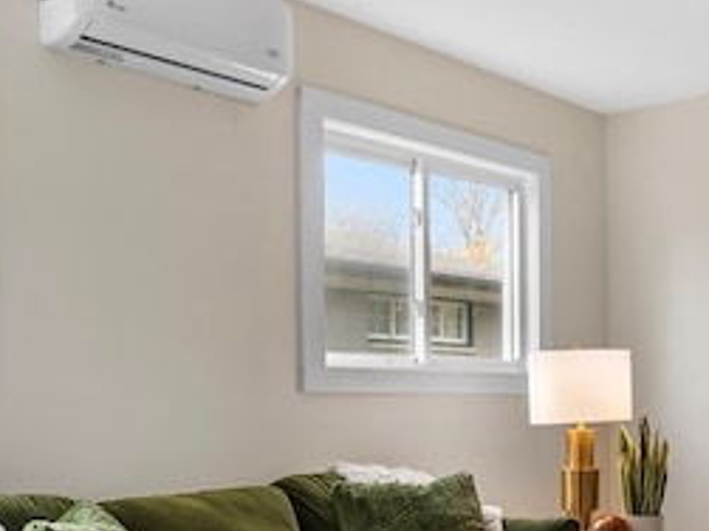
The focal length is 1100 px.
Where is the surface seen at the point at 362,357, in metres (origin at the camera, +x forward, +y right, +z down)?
(4.16, 0.04, 0.35)

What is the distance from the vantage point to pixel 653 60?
436cm

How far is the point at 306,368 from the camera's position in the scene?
3.81 m

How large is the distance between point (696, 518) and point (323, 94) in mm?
2370

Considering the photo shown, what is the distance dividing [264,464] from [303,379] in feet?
1.06

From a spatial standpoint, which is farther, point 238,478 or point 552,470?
point 552,470

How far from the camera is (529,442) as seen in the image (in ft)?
15.3

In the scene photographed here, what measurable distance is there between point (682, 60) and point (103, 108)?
7.37 ft

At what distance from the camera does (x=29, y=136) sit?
3.23 metres

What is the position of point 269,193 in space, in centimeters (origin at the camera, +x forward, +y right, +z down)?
(381, -27, -23)

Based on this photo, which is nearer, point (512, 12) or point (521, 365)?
point (512, 12)

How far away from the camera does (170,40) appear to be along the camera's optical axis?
3329 mm

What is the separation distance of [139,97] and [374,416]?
4.47ft

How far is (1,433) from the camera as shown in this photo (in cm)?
307

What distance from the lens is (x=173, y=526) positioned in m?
3.05

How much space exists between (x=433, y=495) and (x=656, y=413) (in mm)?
1850

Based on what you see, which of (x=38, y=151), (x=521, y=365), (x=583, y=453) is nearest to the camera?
(x=38, y=151)

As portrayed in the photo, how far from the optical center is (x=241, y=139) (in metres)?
3.74

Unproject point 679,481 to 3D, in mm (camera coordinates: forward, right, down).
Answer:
(4623, 1424, 946)

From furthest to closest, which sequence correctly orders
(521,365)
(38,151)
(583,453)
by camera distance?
(521,365), (583,453), (38,151)

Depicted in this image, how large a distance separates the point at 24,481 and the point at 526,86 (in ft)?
8.91

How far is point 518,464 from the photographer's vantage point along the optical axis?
4597mm
